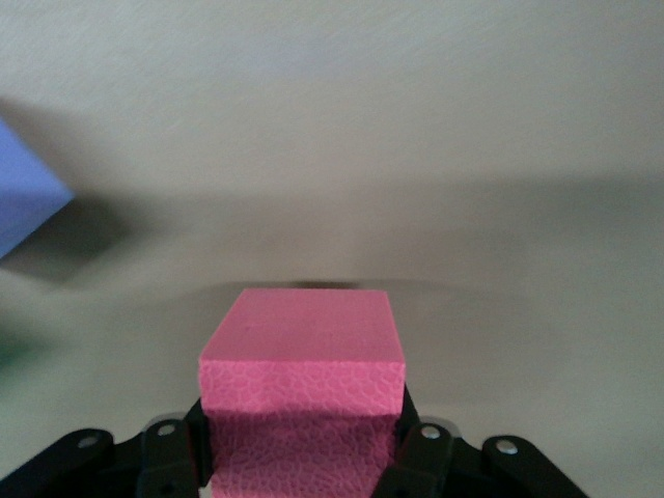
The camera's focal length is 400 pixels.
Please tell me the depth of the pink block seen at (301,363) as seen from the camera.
I'd estimate 4.7 in.
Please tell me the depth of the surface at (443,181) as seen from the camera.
I'd estimate 7.2 in.
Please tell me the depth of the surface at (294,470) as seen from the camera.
I'd estimate 5.1 in.
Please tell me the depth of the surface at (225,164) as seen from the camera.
I'd estimate 7.0 in.
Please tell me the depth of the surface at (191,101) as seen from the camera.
I'd estimate 6.7 in.
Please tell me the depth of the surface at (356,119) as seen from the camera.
I'd estimate 6.8 in.
